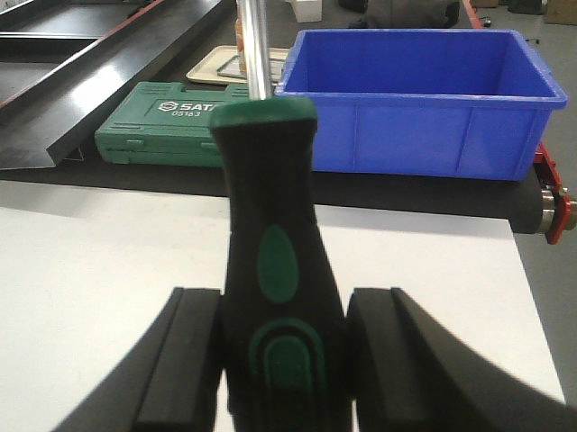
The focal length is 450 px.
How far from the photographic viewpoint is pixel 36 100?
3.837 feet

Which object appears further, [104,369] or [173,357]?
[104,369]

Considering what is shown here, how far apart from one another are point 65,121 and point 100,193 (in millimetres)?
236

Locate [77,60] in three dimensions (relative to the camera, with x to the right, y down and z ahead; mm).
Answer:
(-625, -416, 1330)

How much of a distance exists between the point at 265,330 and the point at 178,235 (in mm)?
755

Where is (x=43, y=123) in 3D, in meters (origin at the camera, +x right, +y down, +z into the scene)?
(-0.574, -0.181, 1.054)

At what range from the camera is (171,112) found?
959 mm

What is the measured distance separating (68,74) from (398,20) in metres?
0.983

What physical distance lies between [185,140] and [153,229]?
18.7cm

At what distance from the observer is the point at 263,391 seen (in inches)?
3.72

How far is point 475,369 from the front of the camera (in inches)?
3.03

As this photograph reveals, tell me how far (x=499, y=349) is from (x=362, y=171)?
1.293 ft

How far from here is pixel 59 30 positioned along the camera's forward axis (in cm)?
201.8

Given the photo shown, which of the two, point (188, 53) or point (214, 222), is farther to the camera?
point (188, 53)

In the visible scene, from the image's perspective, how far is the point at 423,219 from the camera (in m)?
0.821

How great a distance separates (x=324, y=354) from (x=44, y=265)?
0.809m

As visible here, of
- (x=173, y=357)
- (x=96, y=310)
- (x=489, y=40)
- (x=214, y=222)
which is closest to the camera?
(x=173, y=357)

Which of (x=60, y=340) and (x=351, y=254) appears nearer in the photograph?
(x=60, y=340)

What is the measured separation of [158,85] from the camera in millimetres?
1067

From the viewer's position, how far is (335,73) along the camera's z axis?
1.077 metres

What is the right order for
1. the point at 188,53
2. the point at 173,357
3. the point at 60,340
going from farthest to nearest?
the point at 188,53
the point at 60,340
the point at 173,357

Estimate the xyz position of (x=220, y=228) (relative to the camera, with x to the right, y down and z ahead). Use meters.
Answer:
(-0.127, 0.051, 0.831)

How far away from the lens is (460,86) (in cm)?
104.1
